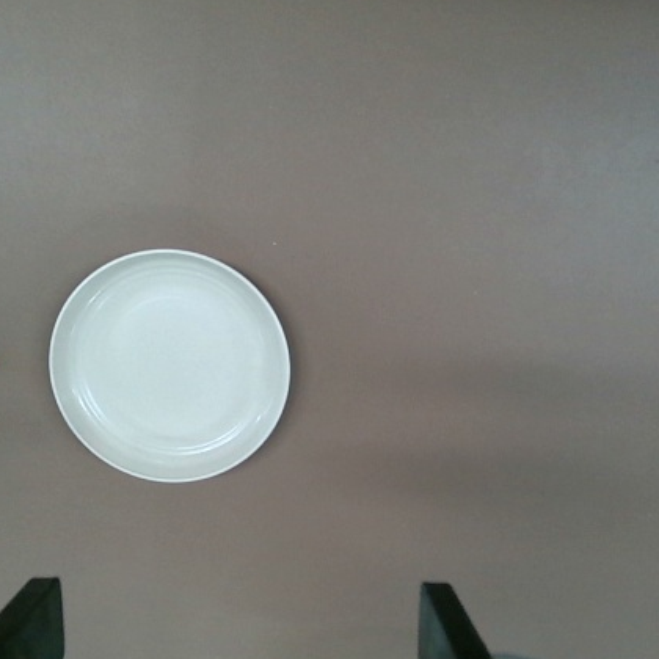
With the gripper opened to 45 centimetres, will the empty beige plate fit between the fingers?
yes
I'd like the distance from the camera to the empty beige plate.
52.4 centimetres
